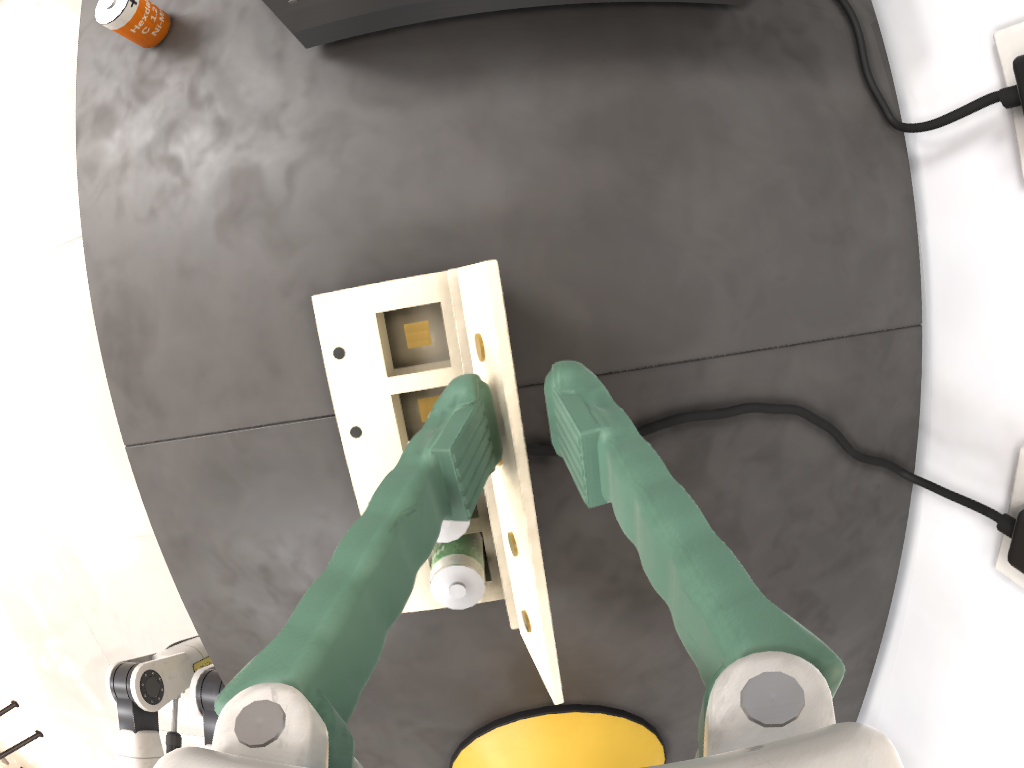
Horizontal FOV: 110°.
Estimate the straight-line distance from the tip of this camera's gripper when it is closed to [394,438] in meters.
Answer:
0.091

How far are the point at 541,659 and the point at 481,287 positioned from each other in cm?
14.5

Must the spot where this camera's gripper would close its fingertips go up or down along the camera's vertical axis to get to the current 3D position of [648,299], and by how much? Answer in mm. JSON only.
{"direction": "up", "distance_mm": 54}

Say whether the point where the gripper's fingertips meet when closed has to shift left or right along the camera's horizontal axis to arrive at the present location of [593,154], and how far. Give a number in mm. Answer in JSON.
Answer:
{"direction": "right", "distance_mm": 38}

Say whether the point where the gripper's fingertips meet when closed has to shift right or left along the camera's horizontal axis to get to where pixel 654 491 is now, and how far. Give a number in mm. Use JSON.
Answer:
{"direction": "right", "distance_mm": 27}

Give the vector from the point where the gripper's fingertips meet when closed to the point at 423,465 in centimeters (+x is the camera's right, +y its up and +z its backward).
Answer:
(-2.7, -1.2, 4.0)

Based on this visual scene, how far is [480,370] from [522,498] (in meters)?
0.051

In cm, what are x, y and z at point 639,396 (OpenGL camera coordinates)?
(6.9, -0.7, -28.1)

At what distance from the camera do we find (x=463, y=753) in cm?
32.7

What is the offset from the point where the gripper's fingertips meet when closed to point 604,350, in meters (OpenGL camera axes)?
(0.045, 0.027, -0.099)

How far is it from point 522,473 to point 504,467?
2.1cm

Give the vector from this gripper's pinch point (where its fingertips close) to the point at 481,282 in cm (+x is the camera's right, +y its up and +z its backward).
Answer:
(-1.3, 4.0, 1.8)

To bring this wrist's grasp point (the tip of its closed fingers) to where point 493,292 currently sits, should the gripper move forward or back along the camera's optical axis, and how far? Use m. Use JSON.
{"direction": "back", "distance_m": 0.026}

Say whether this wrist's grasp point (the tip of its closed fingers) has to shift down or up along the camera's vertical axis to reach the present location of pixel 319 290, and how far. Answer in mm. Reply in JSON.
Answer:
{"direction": "up", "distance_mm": 58}

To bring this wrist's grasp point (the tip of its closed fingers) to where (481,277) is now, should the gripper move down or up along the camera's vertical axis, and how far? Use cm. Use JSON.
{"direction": "up", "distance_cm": 4.1}

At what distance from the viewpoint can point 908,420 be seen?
29.1 centimetres

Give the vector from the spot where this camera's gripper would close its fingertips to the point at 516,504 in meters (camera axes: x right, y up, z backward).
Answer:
(-0.002, -0.031, 0.001)

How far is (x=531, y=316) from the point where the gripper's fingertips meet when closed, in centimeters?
10.4

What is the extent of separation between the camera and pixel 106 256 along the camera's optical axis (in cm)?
25.3

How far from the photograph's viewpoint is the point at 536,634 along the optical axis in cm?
19.1
